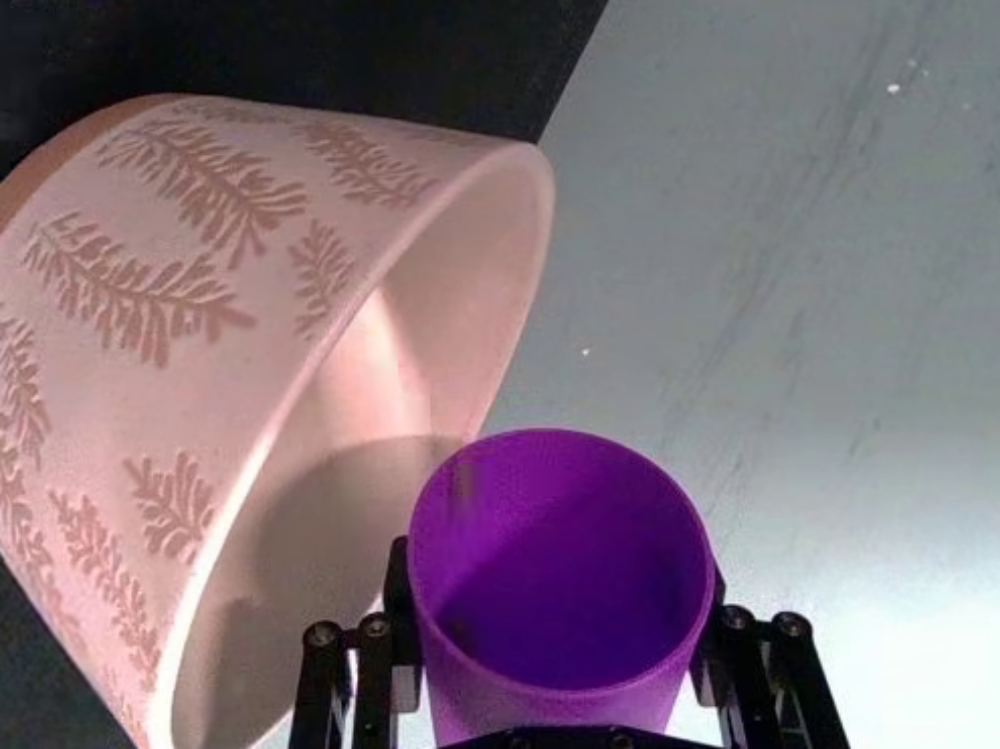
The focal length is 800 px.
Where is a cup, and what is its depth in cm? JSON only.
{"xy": [223, 322], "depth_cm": 10.9}
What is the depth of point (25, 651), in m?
0.224
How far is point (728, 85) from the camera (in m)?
0.717
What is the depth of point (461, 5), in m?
0.280
